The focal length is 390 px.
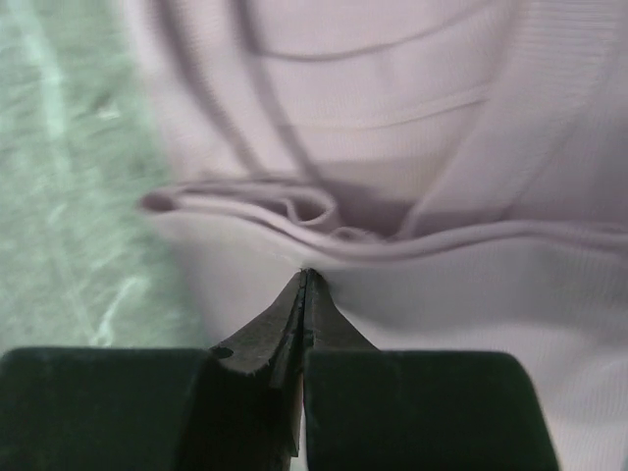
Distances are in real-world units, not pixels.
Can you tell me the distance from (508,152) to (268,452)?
105 millimetres

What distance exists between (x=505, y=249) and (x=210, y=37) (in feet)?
0.45

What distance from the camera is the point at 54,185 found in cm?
25.1

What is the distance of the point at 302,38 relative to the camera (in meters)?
0.14

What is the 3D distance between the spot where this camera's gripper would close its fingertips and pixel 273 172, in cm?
4.9

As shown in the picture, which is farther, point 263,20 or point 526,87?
point 263,20

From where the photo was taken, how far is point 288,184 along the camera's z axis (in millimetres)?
162

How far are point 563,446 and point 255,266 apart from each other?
15.0cm

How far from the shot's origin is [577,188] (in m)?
0.12

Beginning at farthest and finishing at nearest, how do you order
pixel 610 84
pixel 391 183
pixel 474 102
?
pixel 391 183, pixel 474 102, pixel 610 84

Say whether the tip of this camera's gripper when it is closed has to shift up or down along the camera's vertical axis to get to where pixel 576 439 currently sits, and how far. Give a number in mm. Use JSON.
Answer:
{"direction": "down", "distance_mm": 62}

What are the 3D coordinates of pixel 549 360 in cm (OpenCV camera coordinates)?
(8.2, 4.6, 13.8)

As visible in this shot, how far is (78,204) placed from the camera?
0.815 ft

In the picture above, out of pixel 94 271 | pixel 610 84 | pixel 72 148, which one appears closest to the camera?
pixel 610 84

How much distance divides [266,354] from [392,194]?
91 millimetres

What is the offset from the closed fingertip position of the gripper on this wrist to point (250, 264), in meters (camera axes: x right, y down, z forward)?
(-0.029, -0.004, 0.036)

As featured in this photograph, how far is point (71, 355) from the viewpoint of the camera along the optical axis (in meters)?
0.03

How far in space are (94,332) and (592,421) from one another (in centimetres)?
34.1

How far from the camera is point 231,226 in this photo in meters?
0.16

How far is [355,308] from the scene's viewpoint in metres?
0.15

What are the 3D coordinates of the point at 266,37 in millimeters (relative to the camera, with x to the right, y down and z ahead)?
(-21, -74, 145)

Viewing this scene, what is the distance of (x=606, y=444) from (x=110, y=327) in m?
0.32

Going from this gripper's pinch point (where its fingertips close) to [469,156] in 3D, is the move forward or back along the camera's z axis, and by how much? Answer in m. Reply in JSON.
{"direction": "back", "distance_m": 0.026}

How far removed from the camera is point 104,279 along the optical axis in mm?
275

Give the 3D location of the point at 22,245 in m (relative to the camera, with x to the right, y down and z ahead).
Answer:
(-0.243, 0.010, 0.309)

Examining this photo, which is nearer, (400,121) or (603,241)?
(603,241)
